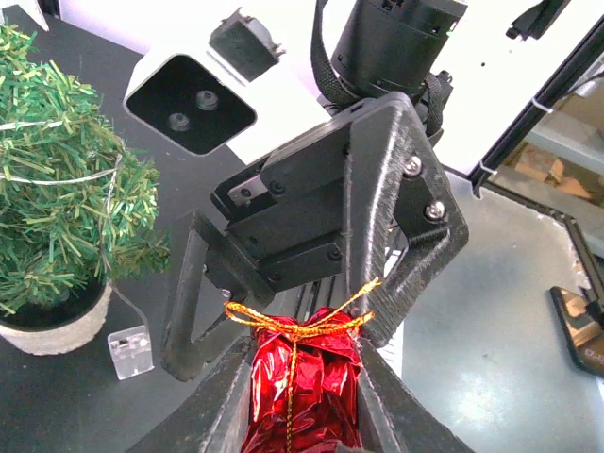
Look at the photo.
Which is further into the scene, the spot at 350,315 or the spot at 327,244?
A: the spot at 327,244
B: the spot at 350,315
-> A
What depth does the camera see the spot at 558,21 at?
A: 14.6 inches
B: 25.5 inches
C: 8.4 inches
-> B
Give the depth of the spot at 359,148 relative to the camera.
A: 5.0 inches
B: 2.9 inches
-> A
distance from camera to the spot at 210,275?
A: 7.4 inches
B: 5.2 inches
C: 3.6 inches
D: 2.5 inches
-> A
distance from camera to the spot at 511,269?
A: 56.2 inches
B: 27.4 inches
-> B
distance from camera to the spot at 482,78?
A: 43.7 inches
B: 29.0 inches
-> B
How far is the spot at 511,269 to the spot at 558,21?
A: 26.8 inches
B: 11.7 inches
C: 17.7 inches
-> C
